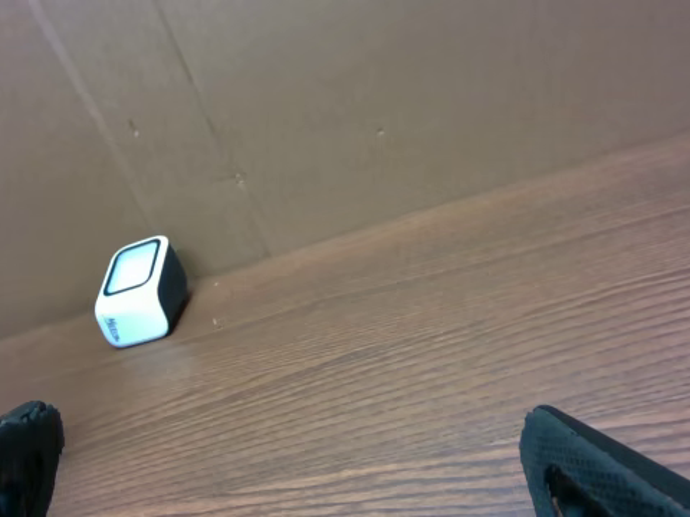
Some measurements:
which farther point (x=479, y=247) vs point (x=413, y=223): Point (x=413, y=223).
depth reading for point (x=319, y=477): 31.0cm.
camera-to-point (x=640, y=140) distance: 58.0cm.
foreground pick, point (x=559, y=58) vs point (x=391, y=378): Point (x=391, y=378).
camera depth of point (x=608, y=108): 56.3cm.
